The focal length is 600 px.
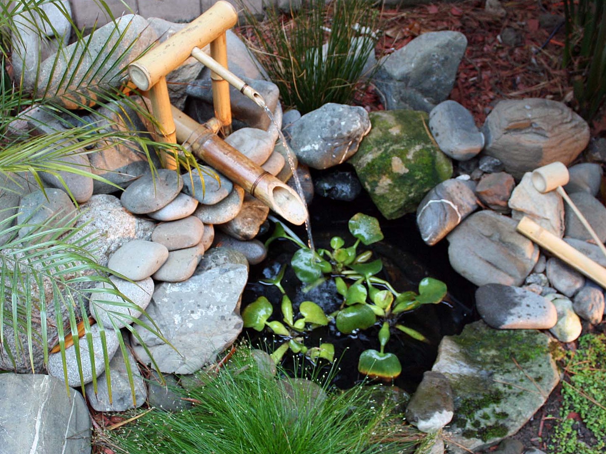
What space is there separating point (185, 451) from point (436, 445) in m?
0.88

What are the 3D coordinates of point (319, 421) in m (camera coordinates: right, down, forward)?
(0.06, 0.64, 1.96)

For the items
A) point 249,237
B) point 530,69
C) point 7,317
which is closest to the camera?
point 7,317

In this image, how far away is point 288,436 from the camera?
190 centimetres

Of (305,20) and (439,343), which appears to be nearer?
(439,343)

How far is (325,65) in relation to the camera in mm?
3003

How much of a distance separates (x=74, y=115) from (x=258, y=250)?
1.02m

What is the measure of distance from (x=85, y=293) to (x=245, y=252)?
0.81m

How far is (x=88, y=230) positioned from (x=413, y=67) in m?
1.85

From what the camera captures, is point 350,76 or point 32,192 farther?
point 350,76

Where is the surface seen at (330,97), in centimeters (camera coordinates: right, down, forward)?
(15, -68, 315)

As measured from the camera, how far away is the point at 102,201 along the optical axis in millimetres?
2478

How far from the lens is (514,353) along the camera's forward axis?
8.00ft

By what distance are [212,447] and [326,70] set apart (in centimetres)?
191

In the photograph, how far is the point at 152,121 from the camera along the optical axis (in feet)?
7.79

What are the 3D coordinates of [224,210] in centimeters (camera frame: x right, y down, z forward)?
(-35, -7, 264)

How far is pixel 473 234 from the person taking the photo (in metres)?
2.85

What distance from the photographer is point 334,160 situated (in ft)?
9.81

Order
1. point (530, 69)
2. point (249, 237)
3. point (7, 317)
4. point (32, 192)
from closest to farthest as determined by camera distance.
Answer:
point (7, 317), point (32, 192), point (249, 237), point (530, 69)

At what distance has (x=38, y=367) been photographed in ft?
7.20

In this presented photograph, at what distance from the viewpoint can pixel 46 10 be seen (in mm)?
2794

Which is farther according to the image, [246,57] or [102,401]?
[246,57]

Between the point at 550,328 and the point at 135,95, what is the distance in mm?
2082
